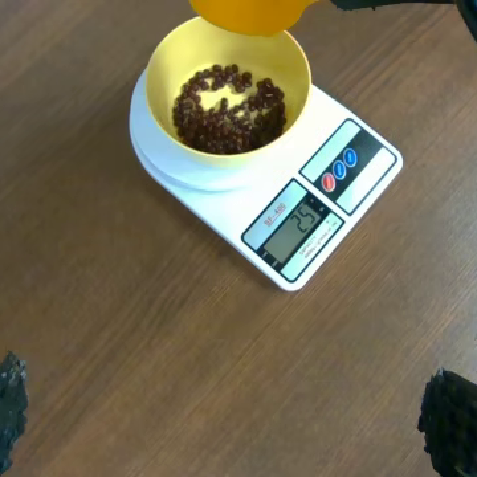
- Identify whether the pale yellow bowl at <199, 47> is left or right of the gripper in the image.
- left
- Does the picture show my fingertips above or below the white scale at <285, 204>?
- below
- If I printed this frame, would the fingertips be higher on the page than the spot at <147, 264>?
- nope
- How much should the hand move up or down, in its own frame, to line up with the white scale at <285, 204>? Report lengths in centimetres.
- down by 5.6 centimetres
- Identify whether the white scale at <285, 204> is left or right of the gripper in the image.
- right
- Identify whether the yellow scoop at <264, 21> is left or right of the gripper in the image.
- right
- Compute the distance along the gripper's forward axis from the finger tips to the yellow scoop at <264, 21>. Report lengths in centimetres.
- 21.3 centimetres
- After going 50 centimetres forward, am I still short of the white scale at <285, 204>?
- nope
